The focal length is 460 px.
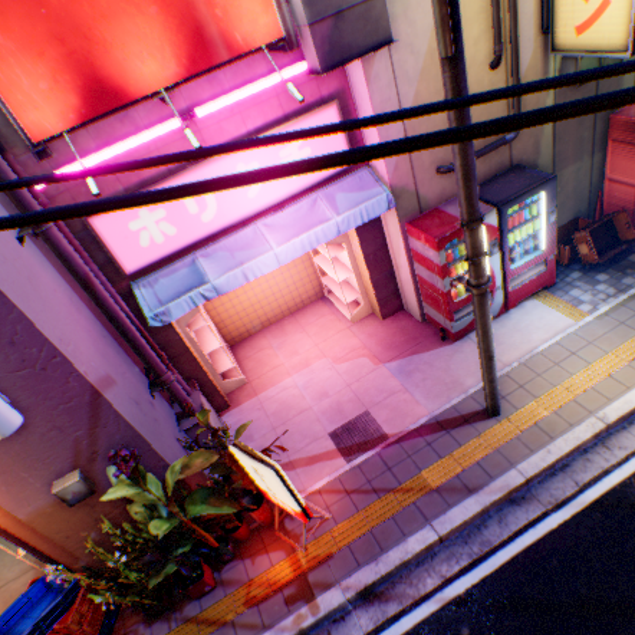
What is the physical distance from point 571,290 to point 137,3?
24.6 ft

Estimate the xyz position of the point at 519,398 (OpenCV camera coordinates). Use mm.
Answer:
(3066, 1242, 6637)

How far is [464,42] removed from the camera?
6.77 meters

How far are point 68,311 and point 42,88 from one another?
2230mm

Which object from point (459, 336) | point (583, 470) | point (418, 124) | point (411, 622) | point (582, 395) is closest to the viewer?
point (411, 622)

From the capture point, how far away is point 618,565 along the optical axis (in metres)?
4.65

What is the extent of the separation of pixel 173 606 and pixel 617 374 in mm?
7048

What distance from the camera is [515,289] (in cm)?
800

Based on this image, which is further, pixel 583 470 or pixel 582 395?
pixel 582 395

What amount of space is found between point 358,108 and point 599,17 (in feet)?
10.6

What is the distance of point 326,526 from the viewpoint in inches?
238

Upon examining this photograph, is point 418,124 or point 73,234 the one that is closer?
point 73,234

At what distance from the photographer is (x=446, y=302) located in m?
7.54

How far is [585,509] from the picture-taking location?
5.24 m

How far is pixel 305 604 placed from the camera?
5321 millimetres

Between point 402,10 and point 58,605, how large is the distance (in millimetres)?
8584

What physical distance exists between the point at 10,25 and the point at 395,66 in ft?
14.1

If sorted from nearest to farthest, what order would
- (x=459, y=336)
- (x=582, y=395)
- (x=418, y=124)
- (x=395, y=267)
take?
(x=582, y=395) → (x=418, y=124) → (x=459, y=336) → (x=395, y=267)

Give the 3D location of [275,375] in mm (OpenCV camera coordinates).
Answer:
(-801, 1181, 9010)

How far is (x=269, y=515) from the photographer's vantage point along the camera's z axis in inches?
248

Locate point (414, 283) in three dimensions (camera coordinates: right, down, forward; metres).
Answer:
(1.77, -0.57, 8.29)

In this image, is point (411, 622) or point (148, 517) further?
point (148, 517)

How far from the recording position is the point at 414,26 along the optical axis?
643 cm
